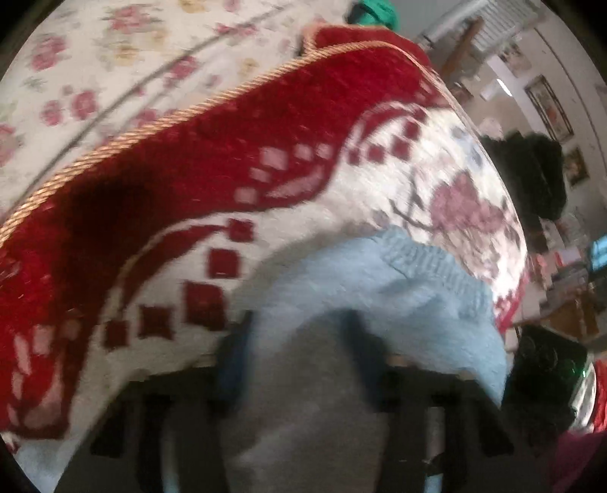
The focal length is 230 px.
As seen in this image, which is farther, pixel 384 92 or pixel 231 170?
pixel 384 92

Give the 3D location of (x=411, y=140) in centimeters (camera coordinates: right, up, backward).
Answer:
(13.2, 13.7, -23.3)

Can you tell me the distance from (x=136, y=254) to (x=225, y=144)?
123mm

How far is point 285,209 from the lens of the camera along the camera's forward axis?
19.9 centimetres

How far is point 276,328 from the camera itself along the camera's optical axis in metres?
0.105

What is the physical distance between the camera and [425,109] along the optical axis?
0.758 ft

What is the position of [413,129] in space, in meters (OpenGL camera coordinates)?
(0.136, 0.153, -0.231)

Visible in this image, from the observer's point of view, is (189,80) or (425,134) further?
(425,134)

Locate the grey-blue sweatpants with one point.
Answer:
(379,303)

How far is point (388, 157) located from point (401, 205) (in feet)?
0.189

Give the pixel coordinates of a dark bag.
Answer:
[531,167]

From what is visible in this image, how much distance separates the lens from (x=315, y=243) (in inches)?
7.64

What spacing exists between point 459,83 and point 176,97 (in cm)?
388.4

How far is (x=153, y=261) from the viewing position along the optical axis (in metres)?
0.132

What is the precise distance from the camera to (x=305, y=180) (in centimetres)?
22.6

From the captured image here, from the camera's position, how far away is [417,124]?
0.231m

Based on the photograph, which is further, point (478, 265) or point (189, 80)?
point (478, 265)

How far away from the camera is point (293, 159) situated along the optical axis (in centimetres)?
22.2

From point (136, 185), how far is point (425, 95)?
0.348m
